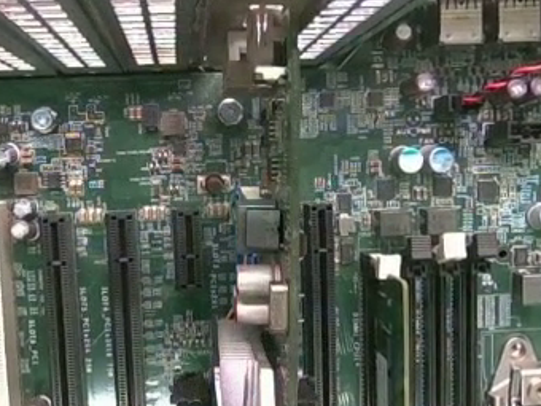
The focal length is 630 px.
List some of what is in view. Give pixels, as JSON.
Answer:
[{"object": "thin gpu", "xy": [293, 296]}]

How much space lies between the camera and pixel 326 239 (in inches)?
7.78

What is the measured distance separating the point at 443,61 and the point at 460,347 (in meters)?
0.092

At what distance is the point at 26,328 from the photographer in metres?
0.192

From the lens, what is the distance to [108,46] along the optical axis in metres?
0.151

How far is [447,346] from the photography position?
8.32 inches

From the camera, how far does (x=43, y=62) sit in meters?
0.166

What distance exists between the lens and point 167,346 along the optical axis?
20.0cm

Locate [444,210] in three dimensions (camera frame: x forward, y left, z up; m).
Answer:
(0.205, -0.055, -0.003)

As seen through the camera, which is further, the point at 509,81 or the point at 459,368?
the point at 459,368

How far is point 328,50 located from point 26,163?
0.321ft

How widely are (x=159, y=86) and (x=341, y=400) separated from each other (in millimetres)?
118

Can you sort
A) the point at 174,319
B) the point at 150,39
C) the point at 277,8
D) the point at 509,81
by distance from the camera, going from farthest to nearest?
the point at 174,319
the point at 509,81
the point at 150,39
the point at 277,8

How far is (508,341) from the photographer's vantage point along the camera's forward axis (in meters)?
0.216

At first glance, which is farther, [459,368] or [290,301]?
[459,368]

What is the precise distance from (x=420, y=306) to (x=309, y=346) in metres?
0.038

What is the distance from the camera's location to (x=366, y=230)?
20.7 centimetres

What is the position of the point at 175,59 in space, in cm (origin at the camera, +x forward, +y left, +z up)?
(17.5, 2.7, 4.0)
